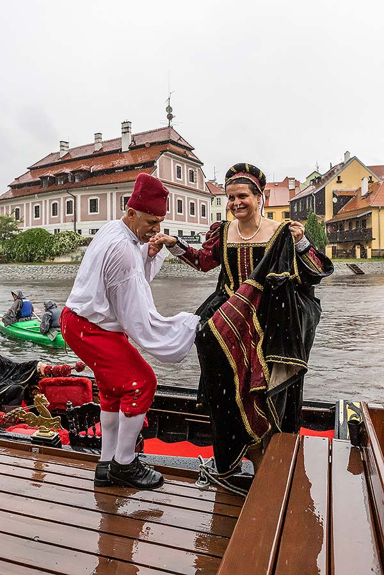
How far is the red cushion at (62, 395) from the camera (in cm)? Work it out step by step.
Edges: (40, 391), (92, 388)
True size ≈ 38.4 cm
Size in pixels = sqrt((92 - 40)^2 + (391 - 388)^2) = 52 px
Focal length ≈ 490 px
Depth = focal length * true size / size in pixels = 490 * 38.4 / 52 = 361.8 cm
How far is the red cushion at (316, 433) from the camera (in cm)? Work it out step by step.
Edges: (299, 432), (334, 434)
True size ≈ 21.8 cm
Size in pixels = sqrt((334 - 299)^2 + (434 - 432)^2) = 35 px
Depth = focal length * true size / size in pixels = 490 * 21.8 / 35 = 305.2 cm
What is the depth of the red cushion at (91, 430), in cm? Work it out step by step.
Edges: (79, 432), (100, 432)
True size ≈ 13.9 cm
Size in pixels = 100 - 79 = 21 px
Depth = focal length * true size / size in pixels = 490 * 13.9 / 21 = 324.3 cm
